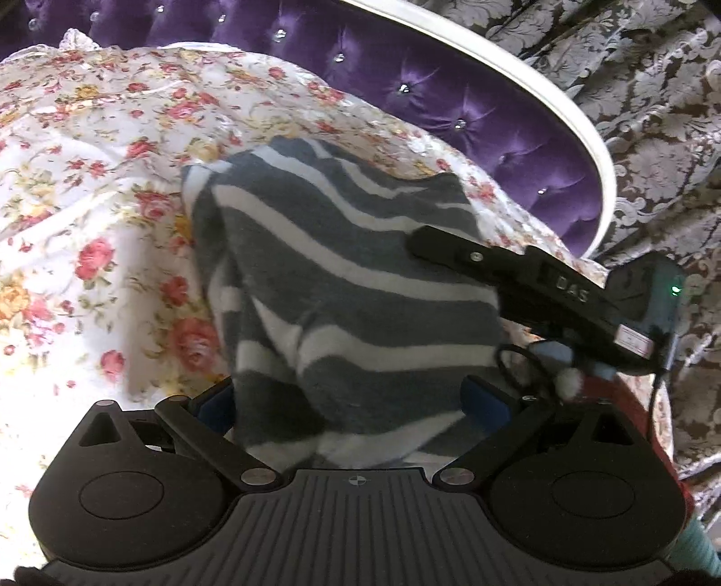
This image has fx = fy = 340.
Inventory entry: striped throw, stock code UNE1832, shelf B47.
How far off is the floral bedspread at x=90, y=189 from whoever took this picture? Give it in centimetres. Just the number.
14.8

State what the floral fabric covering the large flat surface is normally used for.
Covering a bed

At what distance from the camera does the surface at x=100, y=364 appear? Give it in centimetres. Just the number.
11.4

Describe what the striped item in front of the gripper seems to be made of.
It seems to be made of soft woven or knitted fabric.

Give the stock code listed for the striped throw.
The stock code for the striped throw is UNE1832.

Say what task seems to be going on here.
Picking up or folding striped cloth

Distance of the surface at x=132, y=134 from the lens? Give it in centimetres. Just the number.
18.7

